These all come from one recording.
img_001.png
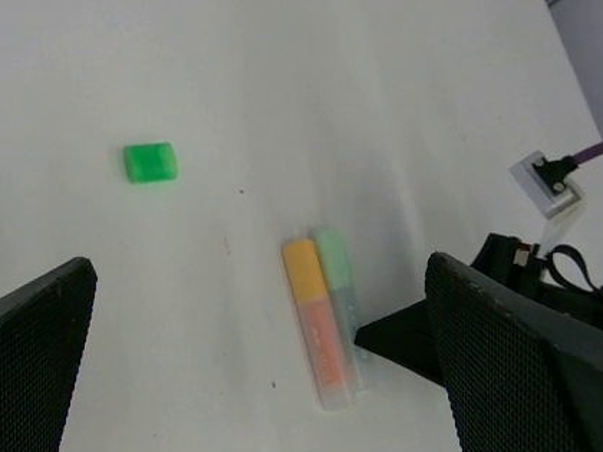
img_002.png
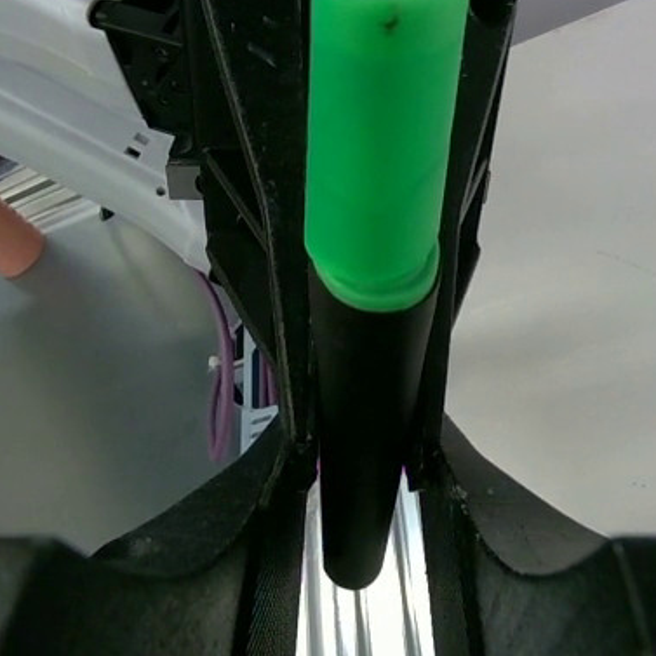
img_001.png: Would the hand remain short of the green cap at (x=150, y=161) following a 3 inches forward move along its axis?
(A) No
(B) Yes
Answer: B
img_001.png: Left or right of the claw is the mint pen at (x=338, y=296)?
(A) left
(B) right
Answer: B
